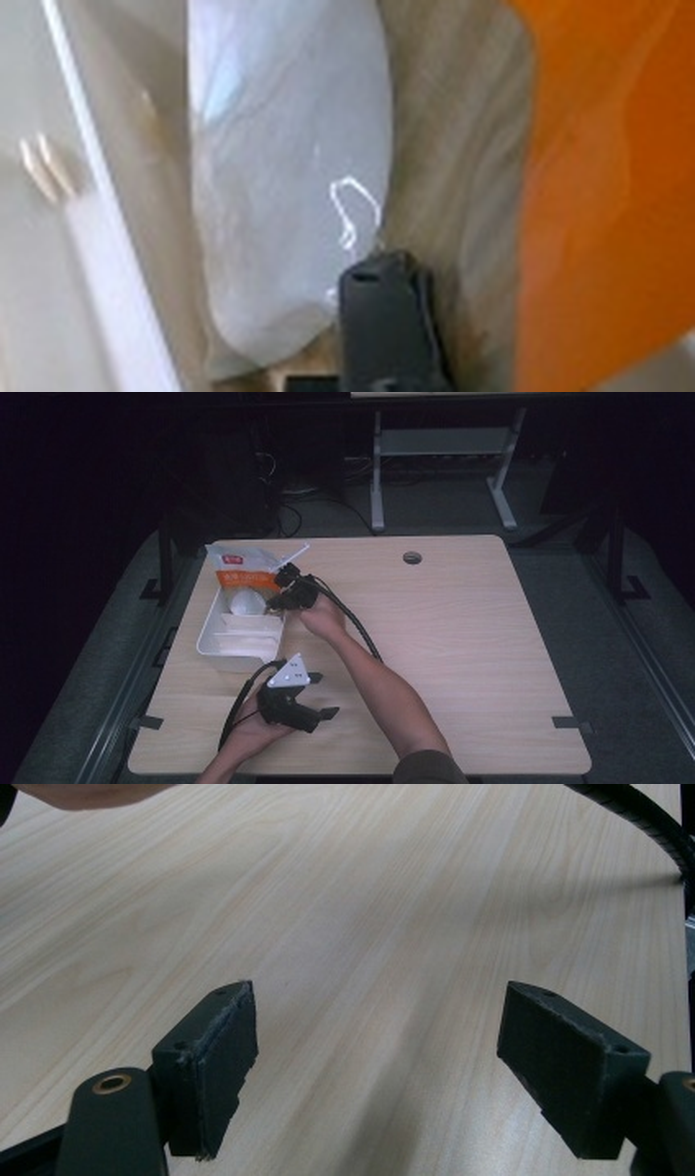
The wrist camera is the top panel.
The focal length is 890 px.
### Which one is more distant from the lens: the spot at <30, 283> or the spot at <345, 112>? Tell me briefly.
I think the spot at <30, 283>.

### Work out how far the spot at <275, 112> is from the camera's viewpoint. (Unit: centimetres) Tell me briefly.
Approximately 12.9cm.

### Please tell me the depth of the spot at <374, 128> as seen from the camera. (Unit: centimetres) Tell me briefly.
The depth is 11.5cm.

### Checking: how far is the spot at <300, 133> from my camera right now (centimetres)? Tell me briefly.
The camera is 12.5cm from the spot at <300, 133>.

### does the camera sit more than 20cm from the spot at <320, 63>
no

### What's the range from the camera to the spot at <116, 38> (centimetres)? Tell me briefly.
Around 18.2cm.

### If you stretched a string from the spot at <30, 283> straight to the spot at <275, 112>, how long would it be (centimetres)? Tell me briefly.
About 9.6cm.

